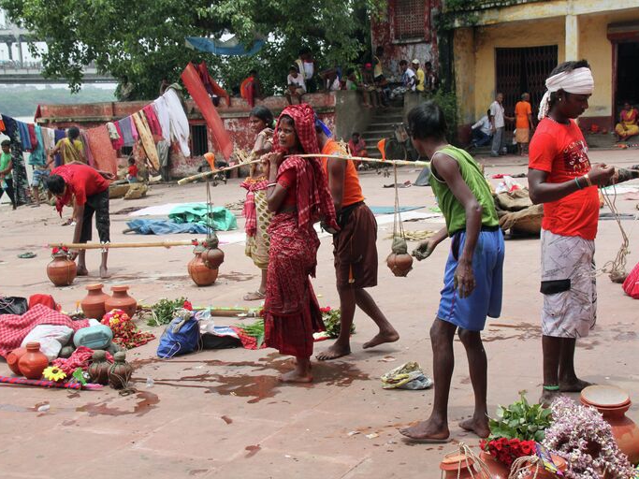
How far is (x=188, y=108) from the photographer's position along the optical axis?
77.9ft

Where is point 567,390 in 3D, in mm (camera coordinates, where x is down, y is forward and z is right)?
(869, 4606, 1426)

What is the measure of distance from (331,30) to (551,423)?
19094 mm

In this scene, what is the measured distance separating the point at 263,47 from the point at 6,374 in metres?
19.5

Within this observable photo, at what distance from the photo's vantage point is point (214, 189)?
20.1 m

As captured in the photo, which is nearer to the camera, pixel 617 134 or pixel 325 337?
pixel 325 337

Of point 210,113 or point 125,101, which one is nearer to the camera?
point 210,113

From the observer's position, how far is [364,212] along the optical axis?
573 centimetres

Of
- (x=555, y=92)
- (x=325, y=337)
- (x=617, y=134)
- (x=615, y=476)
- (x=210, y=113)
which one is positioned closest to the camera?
(x=615, y=476)

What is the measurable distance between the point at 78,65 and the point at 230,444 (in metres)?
21.5

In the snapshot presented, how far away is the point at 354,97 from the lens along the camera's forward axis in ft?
75.3

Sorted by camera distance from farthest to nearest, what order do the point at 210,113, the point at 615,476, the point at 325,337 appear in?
1. the point at 210,113
2. the point at 325,337
3. the point at 615,476

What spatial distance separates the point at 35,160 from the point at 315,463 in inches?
597

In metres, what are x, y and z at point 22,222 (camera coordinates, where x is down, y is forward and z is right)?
(-0.37, 17.03, -6.31)

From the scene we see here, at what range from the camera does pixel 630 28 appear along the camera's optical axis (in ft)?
71.1

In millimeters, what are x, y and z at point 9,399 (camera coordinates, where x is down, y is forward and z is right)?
(1075, 5393, -2086)

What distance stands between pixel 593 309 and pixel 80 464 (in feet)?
9.42

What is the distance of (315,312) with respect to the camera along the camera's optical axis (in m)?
5.42

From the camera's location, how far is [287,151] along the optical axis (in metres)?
5.32

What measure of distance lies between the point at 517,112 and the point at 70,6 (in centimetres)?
1213

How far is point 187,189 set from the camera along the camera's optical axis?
20.9m

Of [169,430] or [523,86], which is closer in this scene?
[169,430]

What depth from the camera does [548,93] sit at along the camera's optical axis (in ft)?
14.4
